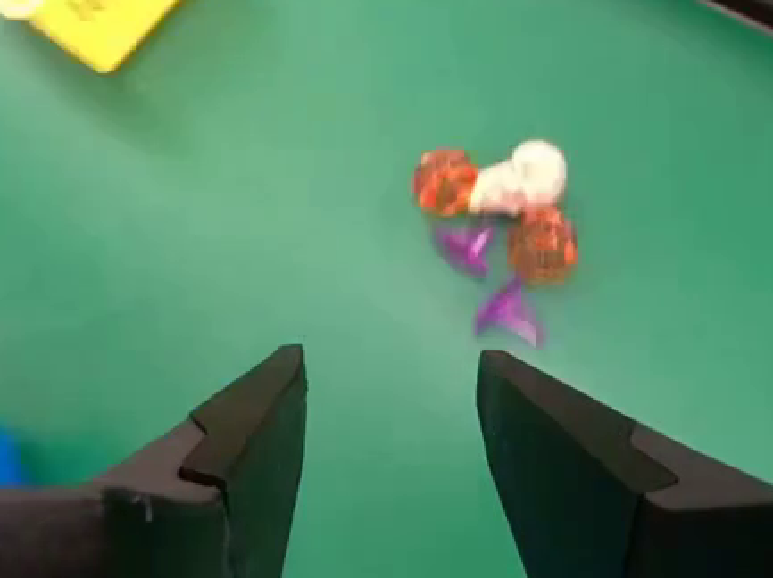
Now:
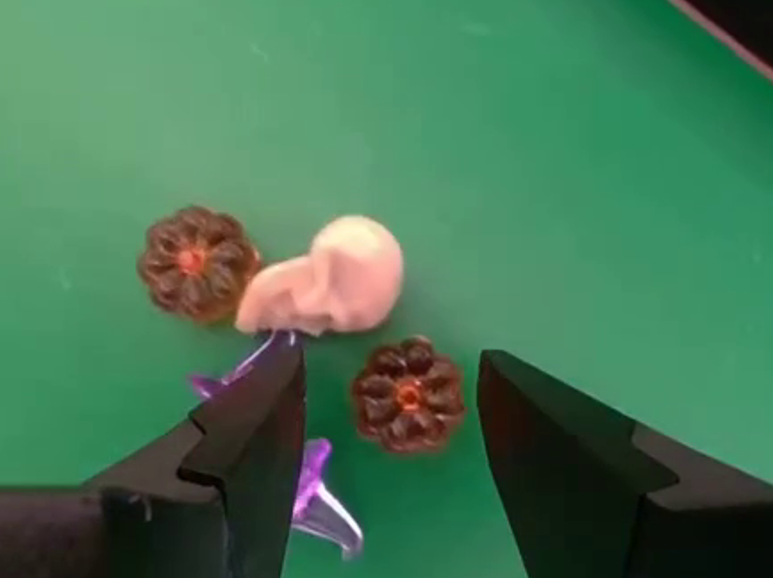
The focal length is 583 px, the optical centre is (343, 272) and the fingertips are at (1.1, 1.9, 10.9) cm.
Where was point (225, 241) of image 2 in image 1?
[458, 166]
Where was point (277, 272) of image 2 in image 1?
[492, 171]
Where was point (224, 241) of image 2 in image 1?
[457, 166]
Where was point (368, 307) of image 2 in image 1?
[546, 190]
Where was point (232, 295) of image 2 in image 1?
[464, 193]
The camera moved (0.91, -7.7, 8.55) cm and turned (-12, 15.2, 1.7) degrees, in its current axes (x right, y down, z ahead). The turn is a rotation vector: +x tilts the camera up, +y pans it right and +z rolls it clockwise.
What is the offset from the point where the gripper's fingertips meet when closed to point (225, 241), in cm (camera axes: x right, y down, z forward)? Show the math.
Same point in image 1: (458, 166)
Lens distortion: small
With the camera's turn undone = (458, 166) rotated by (12, -15.2, -1.7) degrees = (298, 34)
Shift in y = 34 - 241 = -207 px
Pixels from centre = 34 - 272 = -238 px
Depth = (focal length * move down - pixels from centre * move ahead) / shift = (583 * (-7.7) - (-238) * 8.55) / (-207) = (-4489.1 - (-2034.9)) / (-207) = -2454.2 / (-207) = 11.9 cm
Right of the camera = (x - centre x) * depth / focal length = (225 - 343) * 11.9 / 583 = -2.4 cm
Down from the camera = (y - centre y) * depth / focal length = (241 - 272) * 11.9 / 583 = -0.6 cm
Offset = (right, down, depth) - fingertips = (-2.4, -0.6, 11.9) - (1.1, 1.9, 10.9) = (-3.5, -2.5, 1.0) cm
Between the fingers? no
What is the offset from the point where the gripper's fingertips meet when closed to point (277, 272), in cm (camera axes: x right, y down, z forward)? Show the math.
Same point in image 1: (492, 171)
Lens distortion: small
With the camera's turn undone = (492, 171) rotated by (12, -15.2, -1.7) degrees = (333, 41)
Shift in y = 41 - 272 = -231 px
Pixels from centre = 41 - 272 = -231 px
Depth = (focal length * move down - pixels from centre * move ahead) / shift = (583 * (-7.7) - (-231) * 8.55) / (-231) = (-4489.1 - (-1975.05)) / (-231) = -2514.05 / (-231) = 10.9 cm
Right of the camera = (x - centre x) * depth / focal length = (277 - 343) * 10.9 / 583 = -1.2 cm
Down from the camera = (y - centre y) * depth / focal length = (272 - 272) * 10.9 / 583 = 0.0 cm
Offset = (right, down, depth) - fingertips = (-1.2, 0.0, 10.9) - (1.1, 1.9, 10.9) = (-2.3, -1.9, 0.0) cm
Between the fingers? maybe
